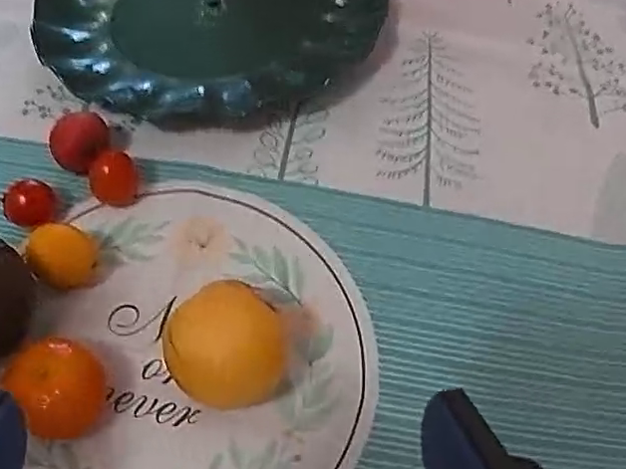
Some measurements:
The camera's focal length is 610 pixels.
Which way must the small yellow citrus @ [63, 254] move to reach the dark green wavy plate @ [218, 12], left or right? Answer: right
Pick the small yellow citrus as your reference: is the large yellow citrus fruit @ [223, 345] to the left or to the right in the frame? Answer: right
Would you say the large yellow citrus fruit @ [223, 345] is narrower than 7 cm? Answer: Yes.
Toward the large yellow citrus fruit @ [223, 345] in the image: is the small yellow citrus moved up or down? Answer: down
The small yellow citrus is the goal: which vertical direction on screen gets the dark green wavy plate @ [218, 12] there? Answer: down
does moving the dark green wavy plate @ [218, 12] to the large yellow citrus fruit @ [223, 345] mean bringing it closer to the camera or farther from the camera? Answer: closer
